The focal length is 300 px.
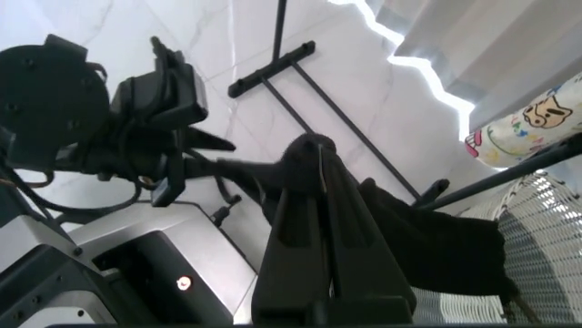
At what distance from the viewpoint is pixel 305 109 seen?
1059 millimetres

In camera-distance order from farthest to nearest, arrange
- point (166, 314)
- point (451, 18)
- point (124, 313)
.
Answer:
point (451, 18), point (166, 314), point (124, 313)

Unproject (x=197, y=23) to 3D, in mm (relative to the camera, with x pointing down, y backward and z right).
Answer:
(-537, -1124, -356)

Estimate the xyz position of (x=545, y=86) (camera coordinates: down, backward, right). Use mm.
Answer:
(-220, -834, 731)

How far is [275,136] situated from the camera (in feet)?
3.31

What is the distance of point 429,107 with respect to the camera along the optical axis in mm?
1119

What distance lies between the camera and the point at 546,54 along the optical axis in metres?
0.82

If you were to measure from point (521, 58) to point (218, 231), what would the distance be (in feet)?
3.31

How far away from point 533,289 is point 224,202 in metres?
0.84

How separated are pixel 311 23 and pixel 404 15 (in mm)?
357

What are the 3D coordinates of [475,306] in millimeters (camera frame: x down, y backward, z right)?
(247, -499, 317)

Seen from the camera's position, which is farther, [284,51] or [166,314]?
[284,51]

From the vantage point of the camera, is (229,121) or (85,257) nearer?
(85,257)

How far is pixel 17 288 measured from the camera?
361 mm

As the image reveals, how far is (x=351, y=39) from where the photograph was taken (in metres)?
1.19

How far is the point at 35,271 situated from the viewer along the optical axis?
1.204 feet

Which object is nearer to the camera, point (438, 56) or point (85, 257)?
point (85, 257)

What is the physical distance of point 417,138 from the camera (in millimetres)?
1070

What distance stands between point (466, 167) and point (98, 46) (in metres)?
1.37

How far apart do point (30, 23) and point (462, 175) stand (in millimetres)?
1606

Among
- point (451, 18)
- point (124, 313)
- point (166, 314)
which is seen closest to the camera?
point (124, 313)

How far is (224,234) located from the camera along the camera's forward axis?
0.65 meters

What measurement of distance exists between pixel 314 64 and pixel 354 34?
23.5 cm
